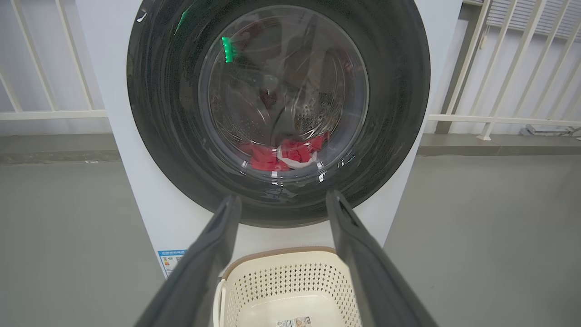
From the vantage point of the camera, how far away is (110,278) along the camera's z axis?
53.1 centimetres

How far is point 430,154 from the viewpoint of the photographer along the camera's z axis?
119.7 centimetres

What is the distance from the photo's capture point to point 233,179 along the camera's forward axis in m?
0.407

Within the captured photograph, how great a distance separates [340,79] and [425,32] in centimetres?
13.8

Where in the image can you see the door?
(168,113)

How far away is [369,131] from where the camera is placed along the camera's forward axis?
0.391 meters

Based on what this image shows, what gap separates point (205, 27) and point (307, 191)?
30.9cm

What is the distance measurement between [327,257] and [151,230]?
1.240 feet

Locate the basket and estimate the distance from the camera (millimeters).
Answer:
(281, 272), 512 millimeters

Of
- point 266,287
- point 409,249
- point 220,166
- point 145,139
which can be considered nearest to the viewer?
point 145,139

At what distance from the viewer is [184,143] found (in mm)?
349

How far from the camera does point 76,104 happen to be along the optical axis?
907mm

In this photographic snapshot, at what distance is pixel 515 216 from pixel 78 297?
4.480 feet

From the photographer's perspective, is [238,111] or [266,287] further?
[266,287]

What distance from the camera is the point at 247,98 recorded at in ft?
1.316

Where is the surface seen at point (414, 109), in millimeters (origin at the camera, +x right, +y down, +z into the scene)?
(205, -77, 362)

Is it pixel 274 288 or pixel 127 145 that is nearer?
pixel 127 145

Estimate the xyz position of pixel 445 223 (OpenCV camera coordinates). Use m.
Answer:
(0.543, 0.231, 0.757)

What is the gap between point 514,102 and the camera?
1.111m
